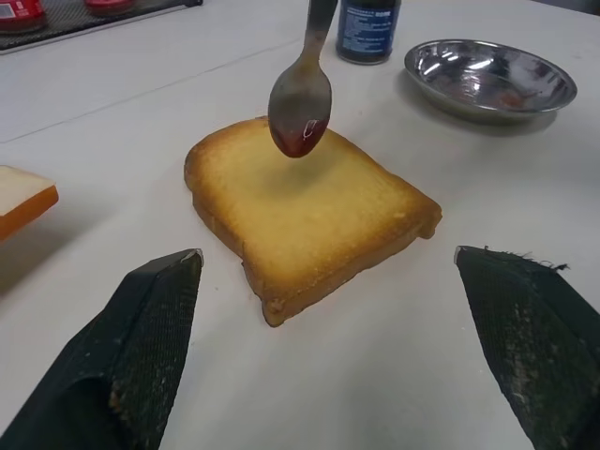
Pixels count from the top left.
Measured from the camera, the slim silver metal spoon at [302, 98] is 6.0 inches away.
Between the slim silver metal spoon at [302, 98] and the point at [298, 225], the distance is 2.5 inches.
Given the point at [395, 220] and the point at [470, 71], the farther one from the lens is the point at [470, 71].
